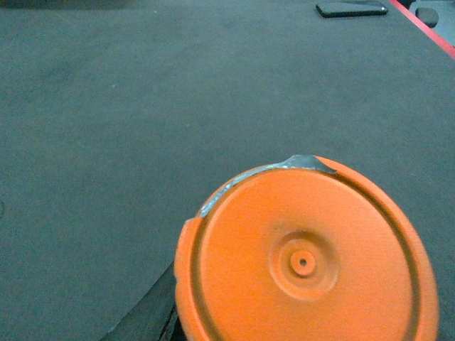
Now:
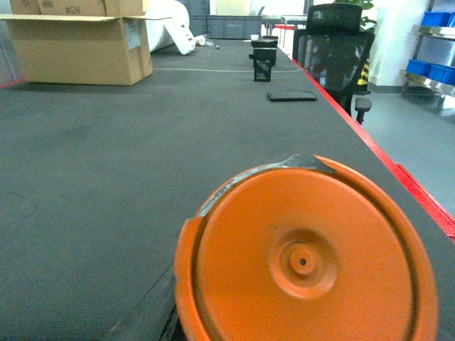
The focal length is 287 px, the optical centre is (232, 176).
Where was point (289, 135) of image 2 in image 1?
[362, 72]
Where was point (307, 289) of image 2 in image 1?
moved
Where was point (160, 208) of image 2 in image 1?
[192, 213]
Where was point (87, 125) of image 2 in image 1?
[74, 60]
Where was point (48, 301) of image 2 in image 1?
out of view
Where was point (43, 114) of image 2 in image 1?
[15, 44]
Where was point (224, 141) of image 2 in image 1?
[270, 84]
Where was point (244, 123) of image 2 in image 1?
[292, 54]
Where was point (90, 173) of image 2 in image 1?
[82, 144]
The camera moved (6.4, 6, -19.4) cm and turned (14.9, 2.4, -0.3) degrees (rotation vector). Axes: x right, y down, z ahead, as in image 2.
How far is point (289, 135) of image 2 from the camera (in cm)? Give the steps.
Match in image 1: (362, 72)
Lens distortion: small
With the camera's turn undone = (362, 72) rotated by (-14.9, -2.4, 0.3) degrees = (341, 152)
Disparity in x = 341 - 289 = 52 px
Pixels from centre = 341 - 232 = 109 px
Depth = (focal length * move right - pixels from centre * move ahead) / disparity = (287 * 6.4 - 109 * (-19.4)) / 52 = (1836.8 - (-2114.6)) / 52 = 3951.4 / 52 = 76.0 cm
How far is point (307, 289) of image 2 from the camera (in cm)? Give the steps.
Match in image 1: it moved, so can't triangulate
Depth: about 6.8 cm
